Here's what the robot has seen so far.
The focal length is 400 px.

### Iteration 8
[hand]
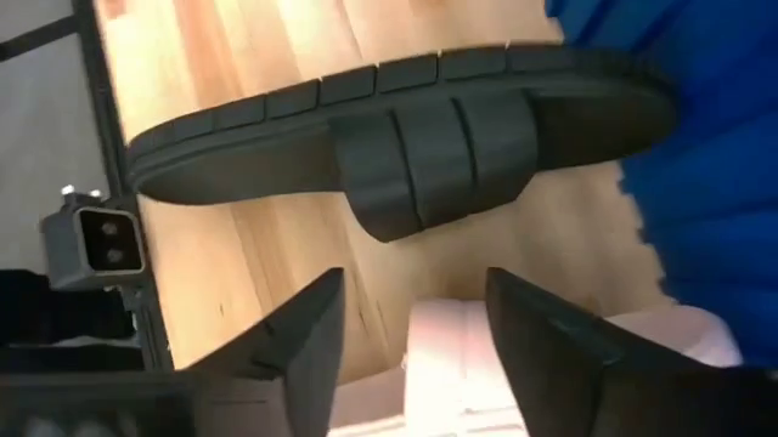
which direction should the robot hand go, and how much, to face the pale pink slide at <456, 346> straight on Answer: The move is 17 mm to the right and 48 mm down.
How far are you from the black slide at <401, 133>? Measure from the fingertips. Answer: 70 mm away.

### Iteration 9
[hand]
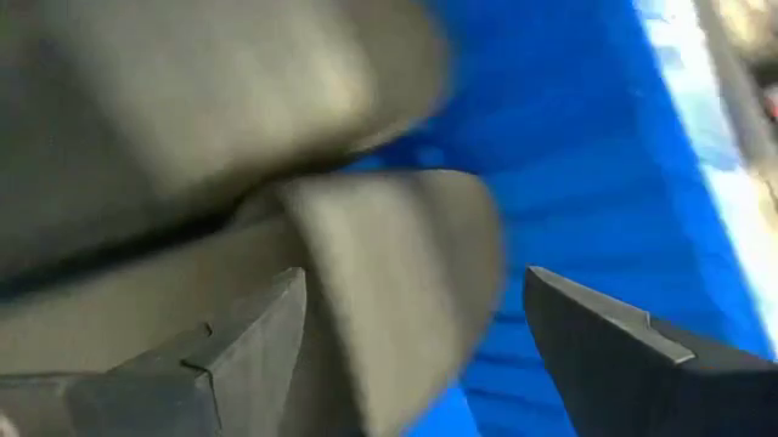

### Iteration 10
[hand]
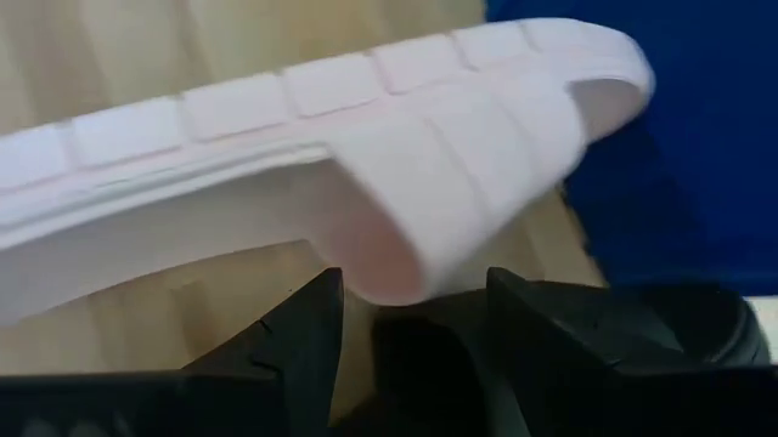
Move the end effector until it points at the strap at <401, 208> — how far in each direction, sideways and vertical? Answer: It needs 7 mm to the left and 23 mm up.

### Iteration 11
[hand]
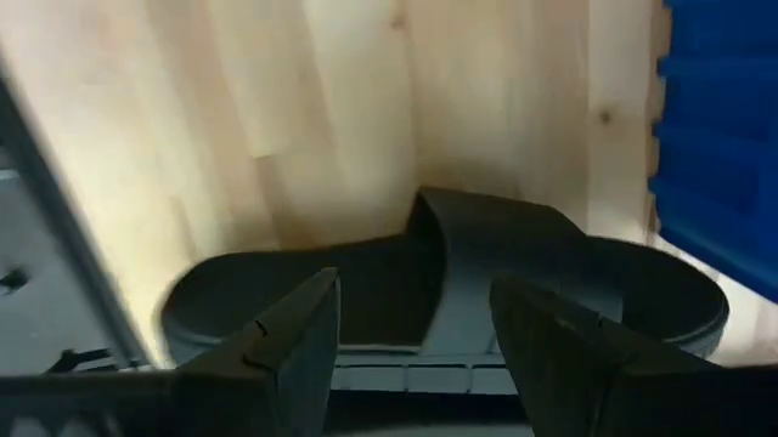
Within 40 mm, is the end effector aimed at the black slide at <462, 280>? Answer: Yes.
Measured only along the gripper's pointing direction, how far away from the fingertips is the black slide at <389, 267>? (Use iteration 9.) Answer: It's 37 mm.
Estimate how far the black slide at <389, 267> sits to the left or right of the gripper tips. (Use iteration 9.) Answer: That's 9 mm to the left.
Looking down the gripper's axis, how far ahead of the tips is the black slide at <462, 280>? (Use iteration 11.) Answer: The black slide at <462, 280> is 35 mm ahead.
